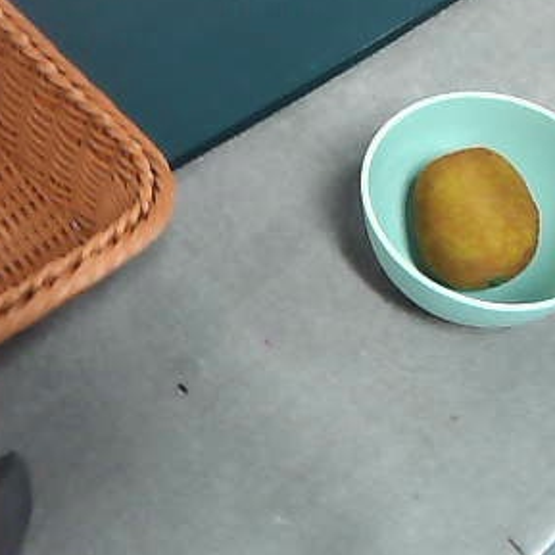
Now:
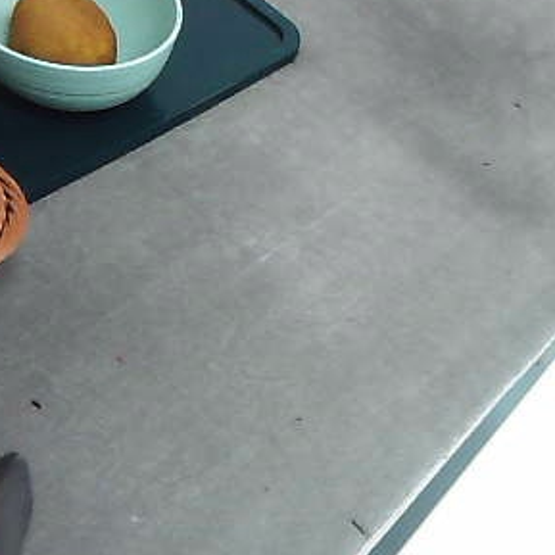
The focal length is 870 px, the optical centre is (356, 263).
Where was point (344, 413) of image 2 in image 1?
[505, 414]
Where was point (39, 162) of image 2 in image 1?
[194, 116]
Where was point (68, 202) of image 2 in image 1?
[218, 165]
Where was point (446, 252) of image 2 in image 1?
out of view
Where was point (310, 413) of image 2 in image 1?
[467, 412]
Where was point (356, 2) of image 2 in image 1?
out of view
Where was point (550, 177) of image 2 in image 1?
out of view
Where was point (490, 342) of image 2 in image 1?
out of view
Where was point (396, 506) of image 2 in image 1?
out of view
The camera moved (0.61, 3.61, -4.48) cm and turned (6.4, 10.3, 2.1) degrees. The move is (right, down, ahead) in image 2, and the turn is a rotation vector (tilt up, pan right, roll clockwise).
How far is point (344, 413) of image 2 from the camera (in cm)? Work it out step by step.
In image 1: (505, 414)
Lens distortion: small
Corrected for the turn = (505, 414) rotated by (-6.4, -10.3, -2.1) degrees = (356, 511)
Disparity in y = 511 - 413 = 98 px
Pixels from centre = 511 - 263 = 248 px
Depth = (focal length * move down - pixels from centre * move ahead) / disparity = (870 * 3.61 - 248 * (-4.48)) / 98 = (3140.7 - (-1111.04)) / 98 = 4251.74 / 98 = 43.4 cm
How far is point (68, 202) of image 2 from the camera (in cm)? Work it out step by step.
In image 1: (218, 165)
Lens distortion: small
Corrected for the turn = (218, 165) rotated by (-6.4, -10.3, -2.1) degrees = (50, 269)
Disparity in y = 269 - 202 = 67 px
Pixels from centre = 269 - 263 = 6 px
Depth = (focal length * move down - pixels from centre * move ahead) / disparity = (870 * 3.61 - 6 * (-4.48)) / 67 = (3140.7 - (-26.88)) / 67 = 3167.58 / 67 = 47.3 cm
